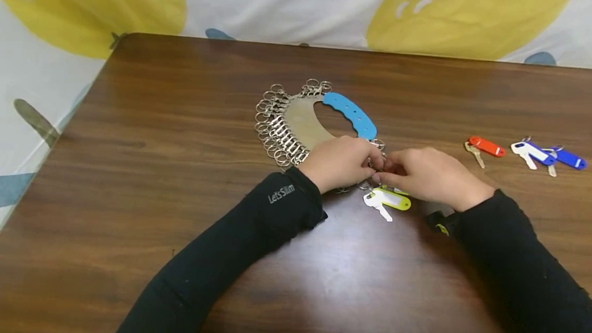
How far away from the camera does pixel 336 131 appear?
17.59 inches

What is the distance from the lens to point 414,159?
340 mm

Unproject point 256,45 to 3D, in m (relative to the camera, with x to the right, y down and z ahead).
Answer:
(-0.079, -0.269, 0.549)

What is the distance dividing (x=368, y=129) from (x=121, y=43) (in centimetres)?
52.6

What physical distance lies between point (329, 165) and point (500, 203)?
188 mm

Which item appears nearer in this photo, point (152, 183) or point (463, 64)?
point (152, 183)

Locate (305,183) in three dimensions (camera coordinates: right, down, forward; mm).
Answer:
(11, 21, 299)

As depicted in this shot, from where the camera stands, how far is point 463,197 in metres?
0.29

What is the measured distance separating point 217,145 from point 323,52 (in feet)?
1.00

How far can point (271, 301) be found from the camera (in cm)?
32.4

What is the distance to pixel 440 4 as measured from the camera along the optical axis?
442 millimetres

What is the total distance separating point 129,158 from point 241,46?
322mm

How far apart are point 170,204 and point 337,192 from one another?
0.785 feet

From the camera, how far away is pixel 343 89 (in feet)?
1.62

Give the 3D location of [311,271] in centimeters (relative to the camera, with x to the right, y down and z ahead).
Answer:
(1.9, 14.9, 34.0)

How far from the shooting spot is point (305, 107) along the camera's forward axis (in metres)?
0.47

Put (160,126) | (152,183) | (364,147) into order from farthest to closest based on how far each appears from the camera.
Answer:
(160,126)
(152,183)
(364,147)

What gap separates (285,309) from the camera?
319 millimetres

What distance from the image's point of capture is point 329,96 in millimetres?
481

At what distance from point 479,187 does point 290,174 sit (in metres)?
0.21

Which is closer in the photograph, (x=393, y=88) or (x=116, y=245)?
(x=116, y=245)

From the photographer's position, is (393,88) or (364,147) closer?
(364,147)

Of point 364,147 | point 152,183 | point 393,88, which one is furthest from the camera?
point 393,88
